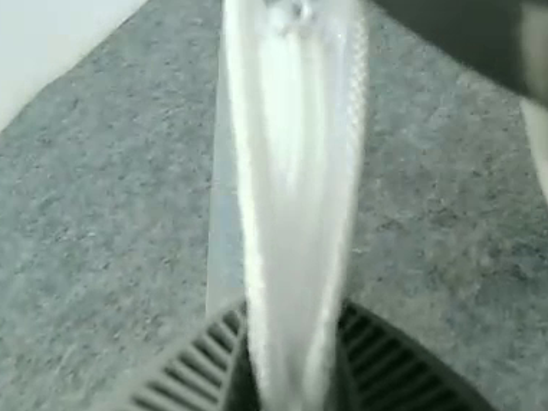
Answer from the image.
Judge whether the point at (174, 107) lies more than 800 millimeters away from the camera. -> No.
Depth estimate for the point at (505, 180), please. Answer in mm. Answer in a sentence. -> The point at (505, 180) is at a depth of 296 millimeters.
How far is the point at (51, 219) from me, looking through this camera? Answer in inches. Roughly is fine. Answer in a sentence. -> The point at (51, 219) is at a depth of 15 inches.
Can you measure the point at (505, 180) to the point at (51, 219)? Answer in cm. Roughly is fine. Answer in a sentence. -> Measured in 3D, the distance from the point at (505, 180) to the point at (51, 219) is 24 centimeters.
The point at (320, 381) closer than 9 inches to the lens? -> Yes.
